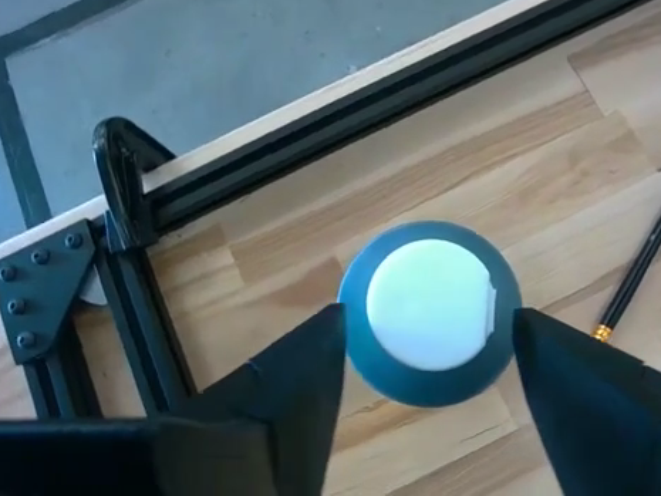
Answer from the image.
**If the white-capped bottle at (430,313) is tapped gently on its right side as the camera sees it, so it shifts a bit, are the single brush at (653,240) and the white-capped bottle at (430,313) closer together or further apart afterwards?**
Further apart

**Which way, left or right in the camera view, would the white-capped bottle at (430,313) need to slide to close the horizontal gap with the single brush at (653,240)?**
Right

**By the rule that equal-sized things look smaller with distance, which of two equal-sized objects at these positions would seem largest, the white-capped bottle at (430,313) or the single brush at (653,240)?**
The white-capped bottle

